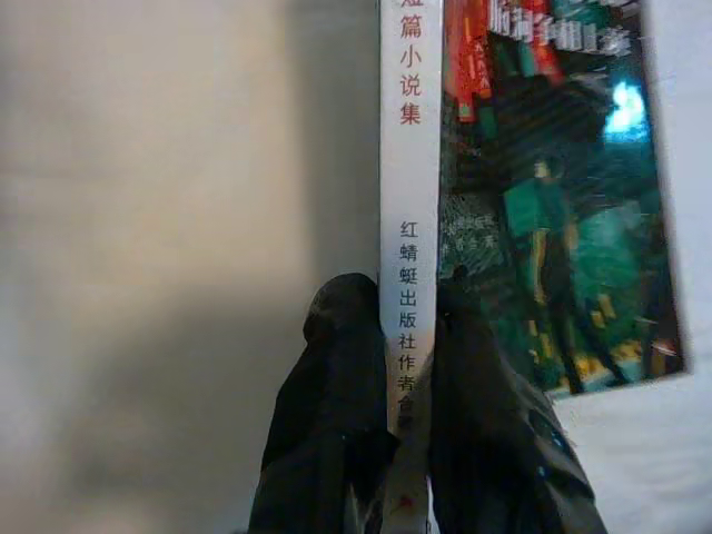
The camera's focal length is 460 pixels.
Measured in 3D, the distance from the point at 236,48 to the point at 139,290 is 9 cm.
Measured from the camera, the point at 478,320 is 8 cm away.
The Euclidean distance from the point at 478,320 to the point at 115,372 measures 11 cm.
